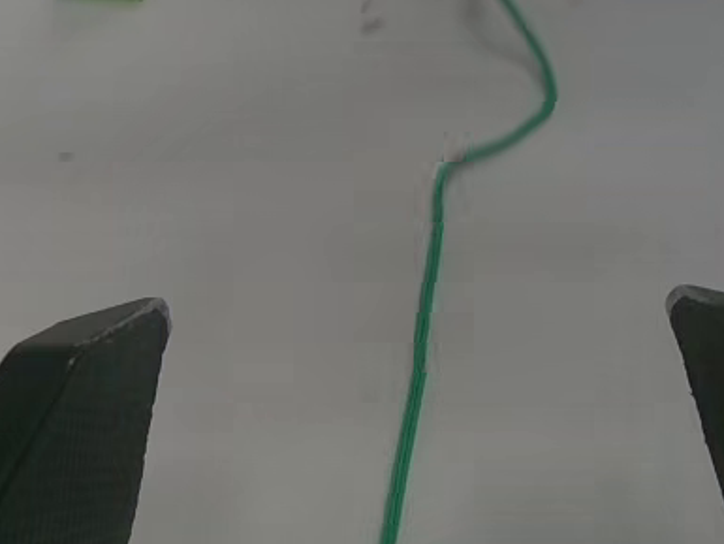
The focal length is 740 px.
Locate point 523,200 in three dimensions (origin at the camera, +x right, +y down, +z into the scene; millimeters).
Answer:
(39, -17, 179)

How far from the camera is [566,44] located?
205mm

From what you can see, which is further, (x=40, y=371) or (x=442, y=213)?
(x=442, y=213)

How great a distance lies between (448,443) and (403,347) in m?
0.024

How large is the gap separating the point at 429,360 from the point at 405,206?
0.137ft

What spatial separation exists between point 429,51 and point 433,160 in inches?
1.55

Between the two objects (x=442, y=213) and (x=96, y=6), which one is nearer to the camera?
(x=442, y=213)

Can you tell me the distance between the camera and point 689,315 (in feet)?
0.317

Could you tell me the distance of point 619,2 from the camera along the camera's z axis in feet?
0.693

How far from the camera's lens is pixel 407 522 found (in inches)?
5.56

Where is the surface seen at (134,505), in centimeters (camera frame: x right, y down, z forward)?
(-2.7, 2.7, 8.8)

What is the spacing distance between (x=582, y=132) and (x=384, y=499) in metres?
0.104

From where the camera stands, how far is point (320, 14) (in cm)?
22.1

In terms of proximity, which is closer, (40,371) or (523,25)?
(40,371)

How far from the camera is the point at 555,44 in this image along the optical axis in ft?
0.673

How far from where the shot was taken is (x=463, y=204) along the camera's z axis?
180 millimetres

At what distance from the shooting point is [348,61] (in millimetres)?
210

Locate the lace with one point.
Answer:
[422,347]
